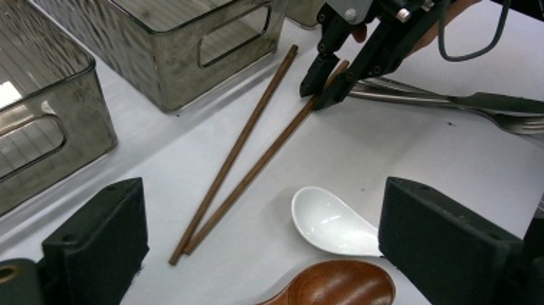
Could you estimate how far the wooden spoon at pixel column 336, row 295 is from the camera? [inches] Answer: 7.3 in
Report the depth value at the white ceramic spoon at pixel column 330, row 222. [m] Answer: 0.211 m
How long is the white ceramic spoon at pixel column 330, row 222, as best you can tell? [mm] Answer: 62 mm
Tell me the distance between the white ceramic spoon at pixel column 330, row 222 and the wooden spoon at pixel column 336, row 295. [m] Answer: 0.048 m
